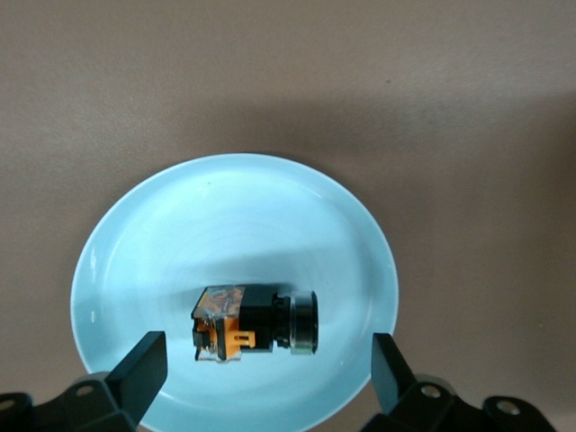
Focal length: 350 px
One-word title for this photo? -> Robotics
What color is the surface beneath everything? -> Plain brown
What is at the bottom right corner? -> A black gripper finger
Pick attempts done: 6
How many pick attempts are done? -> 6 pick attempts are done.
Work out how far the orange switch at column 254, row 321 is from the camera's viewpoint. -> 18.3 centimetres
